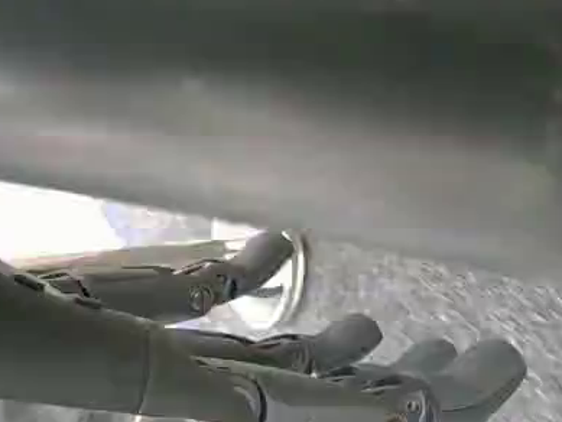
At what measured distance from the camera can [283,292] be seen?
1.11 m

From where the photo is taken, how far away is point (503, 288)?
30.07 inches

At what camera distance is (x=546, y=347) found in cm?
71.5

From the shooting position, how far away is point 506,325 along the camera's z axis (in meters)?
0.77
